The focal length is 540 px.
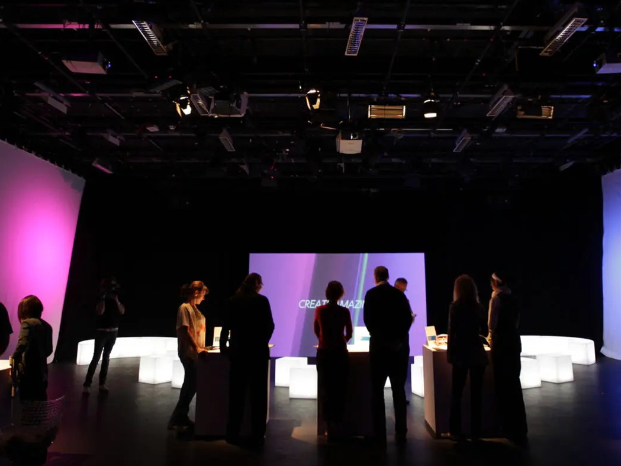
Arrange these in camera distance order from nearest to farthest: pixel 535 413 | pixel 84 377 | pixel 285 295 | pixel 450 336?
pixel 450 336 → pixel 535 413 → pixel 84 377 → pixel 285 295

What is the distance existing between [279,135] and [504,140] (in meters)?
4.06

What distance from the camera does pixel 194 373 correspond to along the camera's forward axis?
5444 mm

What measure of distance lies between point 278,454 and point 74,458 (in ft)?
5.34

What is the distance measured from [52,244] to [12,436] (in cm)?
749

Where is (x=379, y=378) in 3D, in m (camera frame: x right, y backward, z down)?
(0.63, -4.88, 1.29)

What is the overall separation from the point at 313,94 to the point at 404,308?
2829mm

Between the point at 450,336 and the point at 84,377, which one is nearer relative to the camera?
the point at 450,336

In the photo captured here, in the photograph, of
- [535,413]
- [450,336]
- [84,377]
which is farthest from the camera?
[84,377]

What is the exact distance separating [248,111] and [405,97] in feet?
7.81

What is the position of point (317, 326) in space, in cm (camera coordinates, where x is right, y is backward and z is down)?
(8, -503, 85)

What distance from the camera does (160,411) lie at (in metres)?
6.17

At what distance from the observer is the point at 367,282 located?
33.1ft

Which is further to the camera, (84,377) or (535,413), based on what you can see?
(84,377)

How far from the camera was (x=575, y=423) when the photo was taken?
542 centimetres

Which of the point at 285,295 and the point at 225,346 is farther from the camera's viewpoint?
the point at 285,295

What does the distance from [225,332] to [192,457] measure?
1.02 metres

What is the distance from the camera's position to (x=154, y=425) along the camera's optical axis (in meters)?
5.56

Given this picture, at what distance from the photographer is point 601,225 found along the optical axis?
11354 millimetres

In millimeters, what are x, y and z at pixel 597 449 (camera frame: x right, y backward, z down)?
(2416, -4512, 1813)

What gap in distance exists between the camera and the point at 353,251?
41.1ft

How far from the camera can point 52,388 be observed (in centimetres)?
765

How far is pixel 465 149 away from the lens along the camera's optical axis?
943 centimetres
